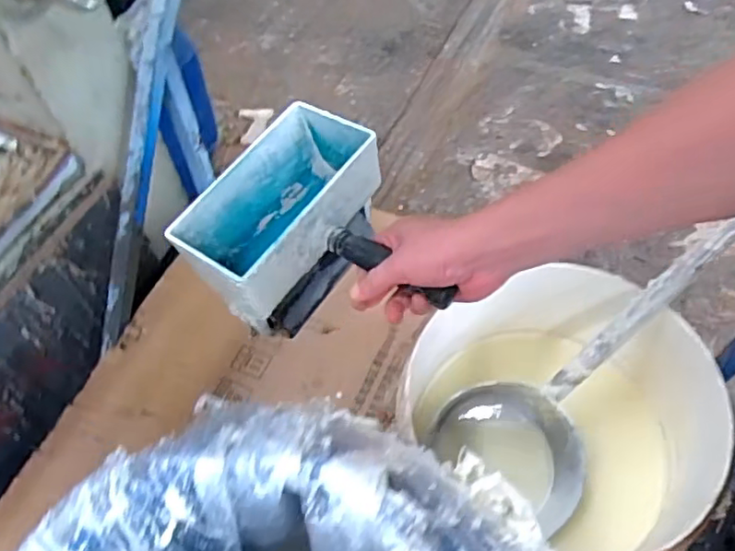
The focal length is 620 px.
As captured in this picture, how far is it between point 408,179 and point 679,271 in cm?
101.5

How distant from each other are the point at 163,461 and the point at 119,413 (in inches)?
26.56

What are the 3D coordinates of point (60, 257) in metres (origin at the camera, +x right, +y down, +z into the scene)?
(-0.484, -0.028, 0.969)

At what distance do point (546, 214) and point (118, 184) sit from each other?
2.789 ft

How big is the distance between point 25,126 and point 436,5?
1.38 meters

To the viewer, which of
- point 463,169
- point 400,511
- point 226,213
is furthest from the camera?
point 463,169

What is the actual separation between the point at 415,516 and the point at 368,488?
35 mm

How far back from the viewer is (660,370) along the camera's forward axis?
71.6 centimetres

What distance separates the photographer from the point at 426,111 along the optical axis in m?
1.70

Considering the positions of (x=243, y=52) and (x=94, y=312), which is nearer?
(x=94, y=312)

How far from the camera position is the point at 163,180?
4.029ft

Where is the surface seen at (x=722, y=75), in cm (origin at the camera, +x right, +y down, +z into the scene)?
(19.6, -11.1, 34.1)

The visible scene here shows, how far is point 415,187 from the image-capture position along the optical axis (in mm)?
1592

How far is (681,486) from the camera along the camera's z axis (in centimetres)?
70.4

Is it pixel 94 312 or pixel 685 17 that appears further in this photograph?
pixel 685 17

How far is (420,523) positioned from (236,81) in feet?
5.52

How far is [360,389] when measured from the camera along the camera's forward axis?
103.7cm

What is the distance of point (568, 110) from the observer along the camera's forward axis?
1.67 metres

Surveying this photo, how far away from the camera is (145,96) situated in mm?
939

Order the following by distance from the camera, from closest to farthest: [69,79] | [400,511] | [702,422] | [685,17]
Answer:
[400,511] < [702,422] < [69,79] < [685,17]

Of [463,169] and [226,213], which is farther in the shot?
[463,169]

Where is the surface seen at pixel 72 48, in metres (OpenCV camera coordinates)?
(-0.443, -0.341, 0.924)

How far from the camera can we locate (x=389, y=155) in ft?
5.32
